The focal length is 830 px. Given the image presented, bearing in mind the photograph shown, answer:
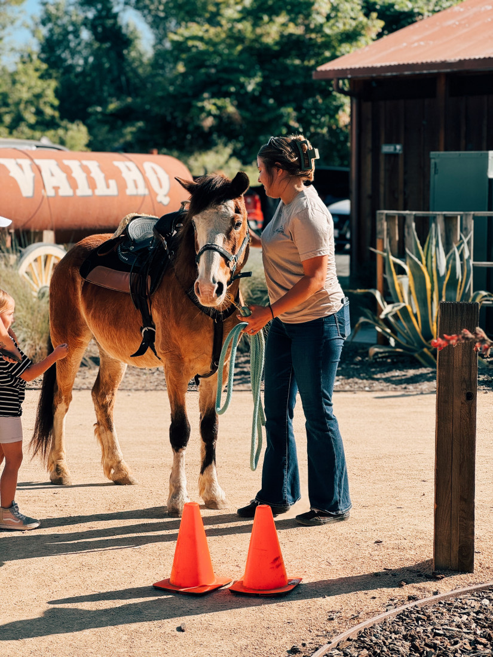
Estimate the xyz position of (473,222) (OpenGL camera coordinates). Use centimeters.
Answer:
(268, 125, -975)

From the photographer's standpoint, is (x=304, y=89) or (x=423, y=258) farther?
(x=304, y=89)

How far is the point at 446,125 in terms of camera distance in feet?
41.2

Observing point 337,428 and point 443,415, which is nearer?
point 443,415

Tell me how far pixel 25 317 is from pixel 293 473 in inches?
223

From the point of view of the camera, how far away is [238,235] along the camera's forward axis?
14.5 feet

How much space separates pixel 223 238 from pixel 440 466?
5.14 feet

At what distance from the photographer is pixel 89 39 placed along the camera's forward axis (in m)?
59.7

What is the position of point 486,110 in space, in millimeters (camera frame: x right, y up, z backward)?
(3568, 3235, -12266)

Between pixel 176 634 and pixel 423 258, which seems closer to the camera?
pixel 176 634

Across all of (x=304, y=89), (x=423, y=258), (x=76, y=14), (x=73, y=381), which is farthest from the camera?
(x=76, y=14)

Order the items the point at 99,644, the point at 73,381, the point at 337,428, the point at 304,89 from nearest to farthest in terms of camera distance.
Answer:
the point at 99,644 → the point at 337,428 → the point at 73,381 → the point at 304,89

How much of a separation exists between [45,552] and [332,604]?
64.3 inches

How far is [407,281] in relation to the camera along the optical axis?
9.54 meters

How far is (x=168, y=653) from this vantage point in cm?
329

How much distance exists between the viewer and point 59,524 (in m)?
4.88

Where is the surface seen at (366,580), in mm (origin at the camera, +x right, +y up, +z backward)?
(572, -1206, -3953)

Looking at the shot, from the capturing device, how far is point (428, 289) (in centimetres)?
923

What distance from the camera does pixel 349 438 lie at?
663 cm

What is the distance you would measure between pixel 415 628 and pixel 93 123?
47086mm

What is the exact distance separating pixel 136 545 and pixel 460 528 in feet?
5.66

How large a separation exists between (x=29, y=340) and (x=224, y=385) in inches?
199

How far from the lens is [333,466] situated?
15.1 ft
